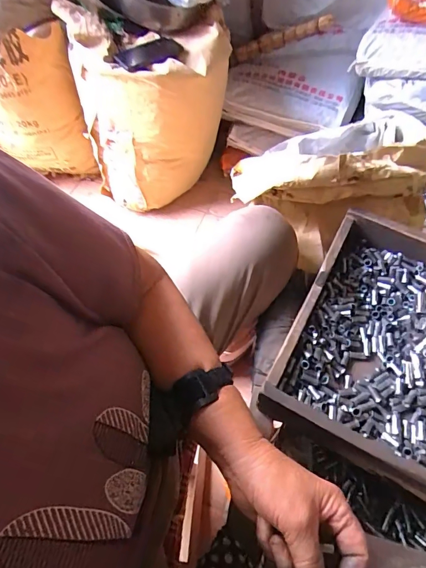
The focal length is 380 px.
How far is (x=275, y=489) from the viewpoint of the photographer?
305 mm

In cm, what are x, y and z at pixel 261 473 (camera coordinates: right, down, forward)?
(4.0, 15.7, 31.5)

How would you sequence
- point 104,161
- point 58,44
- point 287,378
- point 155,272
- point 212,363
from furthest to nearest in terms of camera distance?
point 104,161
point 58,44
point 287,378
point 155,272
point 212,363

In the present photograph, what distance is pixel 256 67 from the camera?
1.151m

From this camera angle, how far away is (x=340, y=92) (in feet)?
3.649

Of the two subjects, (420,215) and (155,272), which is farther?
(420,215)

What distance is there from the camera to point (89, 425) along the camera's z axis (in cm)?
29.0

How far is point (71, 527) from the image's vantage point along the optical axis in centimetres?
27.8

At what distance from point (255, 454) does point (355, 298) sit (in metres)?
0.365

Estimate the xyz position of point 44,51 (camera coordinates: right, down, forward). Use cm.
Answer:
(-37.2, -51.3, 84.7)

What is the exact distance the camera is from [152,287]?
402mm

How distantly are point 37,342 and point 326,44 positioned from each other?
1.319 meters

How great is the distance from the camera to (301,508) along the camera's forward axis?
0.299m

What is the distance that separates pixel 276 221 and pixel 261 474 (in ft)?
1.265

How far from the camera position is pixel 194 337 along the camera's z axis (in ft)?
1.262

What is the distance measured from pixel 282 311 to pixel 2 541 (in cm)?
47.7

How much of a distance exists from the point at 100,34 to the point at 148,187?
389mm

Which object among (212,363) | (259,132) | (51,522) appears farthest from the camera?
(259,132)

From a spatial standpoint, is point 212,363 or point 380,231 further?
point 380,231

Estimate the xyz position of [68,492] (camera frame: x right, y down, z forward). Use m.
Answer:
(-0.106, 0.153, 0.278)

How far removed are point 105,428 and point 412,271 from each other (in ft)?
1.765

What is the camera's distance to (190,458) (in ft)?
1.909

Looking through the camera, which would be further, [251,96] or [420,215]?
[251,96]
